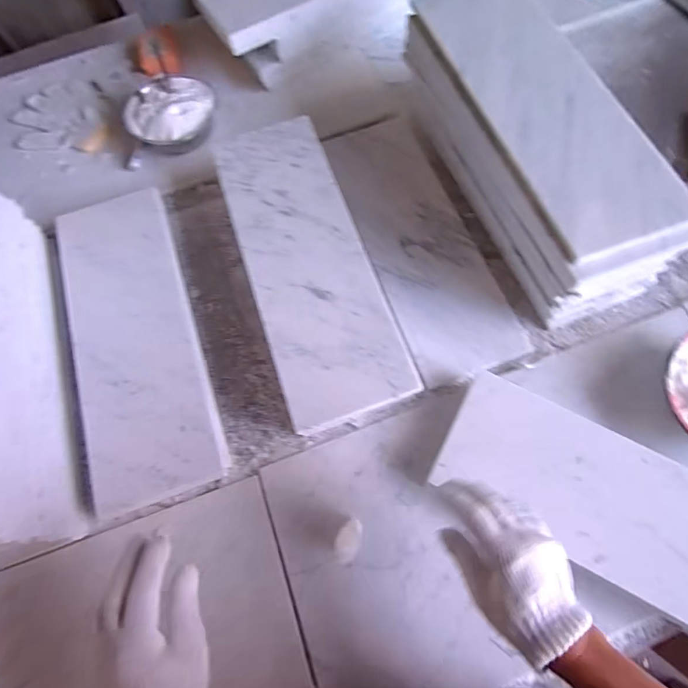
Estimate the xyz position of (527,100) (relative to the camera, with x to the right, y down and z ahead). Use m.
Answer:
(0.226, -0.298, 0.505)

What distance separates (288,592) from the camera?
1.559 feet

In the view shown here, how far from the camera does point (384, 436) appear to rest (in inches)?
20.70

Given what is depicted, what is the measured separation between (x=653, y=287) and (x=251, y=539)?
64.0 cm

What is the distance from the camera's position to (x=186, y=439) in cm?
52.2

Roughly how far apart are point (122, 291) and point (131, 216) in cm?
13.1

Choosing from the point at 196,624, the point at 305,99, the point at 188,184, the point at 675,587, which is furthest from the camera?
the point at 305,99

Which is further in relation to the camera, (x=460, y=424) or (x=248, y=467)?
(x=248, y=467)

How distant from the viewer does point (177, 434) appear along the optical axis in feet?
1.709

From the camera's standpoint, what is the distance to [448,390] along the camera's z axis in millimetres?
545

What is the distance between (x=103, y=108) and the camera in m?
0.776

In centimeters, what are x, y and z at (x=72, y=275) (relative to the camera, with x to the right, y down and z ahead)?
(-38.9, -9.8, 61.8)

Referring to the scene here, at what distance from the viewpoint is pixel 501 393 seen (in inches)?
19.27

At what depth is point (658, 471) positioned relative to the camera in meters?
0.449

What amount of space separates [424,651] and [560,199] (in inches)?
20.19

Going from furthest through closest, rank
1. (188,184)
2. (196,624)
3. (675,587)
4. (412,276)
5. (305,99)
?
(305,99), (188,184), (412,276), (675,587), (196,624)

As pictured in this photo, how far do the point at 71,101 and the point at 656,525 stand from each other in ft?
3.669

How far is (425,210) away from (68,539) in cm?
64.7

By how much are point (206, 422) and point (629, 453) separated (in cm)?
50.5

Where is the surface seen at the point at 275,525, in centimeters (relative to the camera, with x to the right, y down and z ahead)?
(-8.2, 22.0, 50.4)

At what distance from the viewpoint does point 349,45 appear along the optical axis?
30.46 inches

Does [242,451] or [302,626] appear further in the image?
[242,451]
